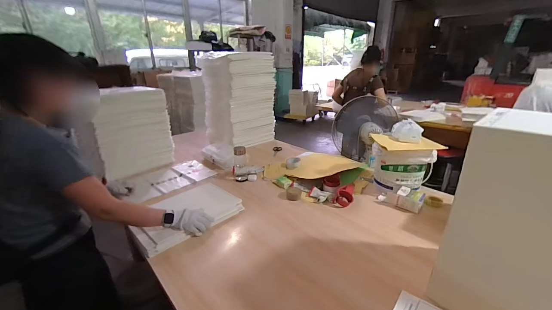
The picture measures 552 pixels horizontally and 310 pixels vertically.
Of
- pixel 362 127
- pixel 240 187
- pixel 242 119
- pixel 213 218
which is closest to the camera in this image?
pixel 213 218

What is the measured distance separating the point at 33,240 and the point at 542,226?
1.44 metres

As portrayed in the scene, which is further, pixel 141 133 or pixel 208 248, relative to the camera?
pixel 141 133

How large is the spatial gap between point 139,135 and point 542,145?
152.7 cm

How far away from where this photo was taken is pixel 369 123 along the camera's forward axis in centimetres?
148.0

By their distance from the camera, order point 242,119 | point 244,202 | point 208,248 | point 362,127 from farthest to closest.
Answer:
1. point 242,119
2. point 362,127
3. point 244,202
4. point 208,248

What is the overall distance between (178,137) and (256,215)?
1063 millimetres

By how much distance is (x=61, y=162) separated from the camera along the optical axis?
759mm

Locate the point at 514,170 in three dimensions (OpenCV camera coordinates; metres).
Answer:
(0.536, 0.034, 0.550)

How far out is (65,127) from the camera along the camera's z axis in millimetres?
1181

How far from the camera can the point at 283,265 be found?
0.78m

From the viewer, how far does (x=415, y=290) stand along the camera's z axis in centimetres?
68.5

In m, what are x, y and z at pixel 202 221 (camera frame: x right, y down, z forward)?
(-0.284, 0.259, 0.948)

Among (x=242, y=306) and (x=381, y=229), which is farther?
(x=381, y=229)

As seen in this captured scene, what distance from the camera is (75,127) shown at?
4.163 ft

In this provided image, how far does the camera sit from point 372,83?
93.50 inches

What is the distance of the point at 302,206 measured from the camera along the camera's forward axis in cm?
108.7

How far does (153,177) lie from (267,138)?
2.769ft

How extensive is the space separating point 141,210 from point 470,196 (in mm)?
1037

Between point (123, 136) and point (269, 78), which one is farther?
point (269, 78)

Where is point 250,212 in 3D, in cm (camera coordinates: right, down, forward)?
(-11.1, 25.0, 105.9)

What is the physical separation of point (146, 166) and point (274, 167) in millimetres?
715

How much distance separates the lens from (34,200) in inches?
28.43
